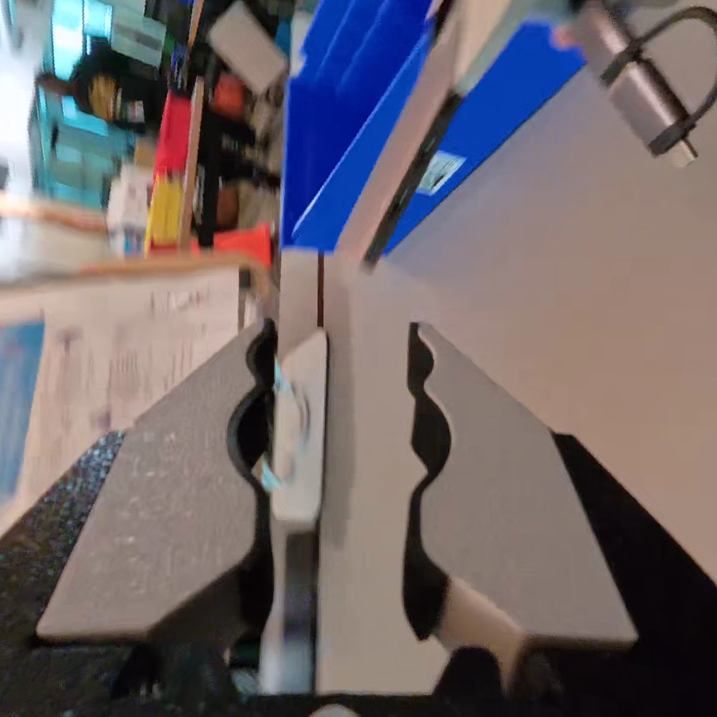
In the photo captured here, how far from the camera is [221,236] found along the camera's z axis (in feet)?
12.015

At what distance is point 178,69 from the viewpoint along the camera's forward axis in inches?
141.98

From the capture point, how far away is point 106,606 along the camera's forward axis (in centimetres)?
6.3

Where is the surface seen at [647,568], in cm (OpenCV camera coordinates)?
(3.9, 2.9, 7.1)

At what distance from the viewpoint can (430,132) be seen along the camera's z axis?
172 mm

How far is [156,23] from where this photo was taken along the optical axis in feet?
12.203

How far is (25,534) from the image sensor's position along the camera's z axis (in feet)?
0.237

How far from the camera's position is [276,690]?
1.949 ft

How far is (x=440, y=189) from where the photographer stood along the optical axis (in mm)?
430

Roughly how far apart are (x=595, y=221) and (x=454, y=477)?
10.32 inches

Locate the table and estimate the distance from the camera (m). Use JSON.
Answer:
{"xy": [660, 365], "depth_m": 0.252}

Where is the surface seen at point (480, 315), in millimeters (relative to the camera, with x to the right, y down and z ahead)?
(86, -30, 379)
